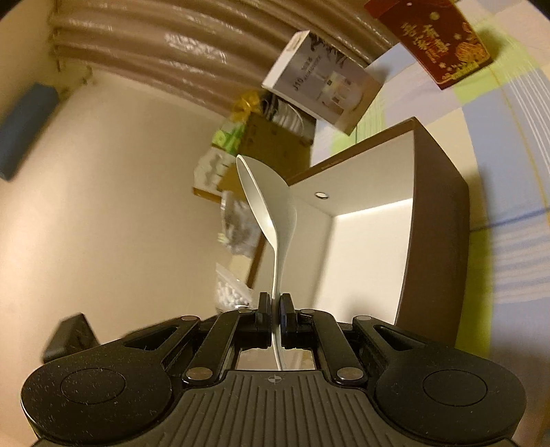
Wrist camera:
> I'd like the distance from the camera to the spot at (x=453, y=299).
18.7 centimeters
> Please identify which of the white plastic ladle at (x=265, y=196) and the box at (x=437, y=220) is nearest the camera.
the white plastic ladle
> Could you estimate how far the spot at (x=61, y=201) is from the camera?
129.7 centimeters
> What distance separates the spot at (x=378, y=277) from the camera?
30.2 centimeters
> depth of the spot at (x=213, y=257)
174.9 centimeters
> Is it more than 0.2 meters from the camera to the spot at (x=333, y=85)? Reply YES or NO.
YES
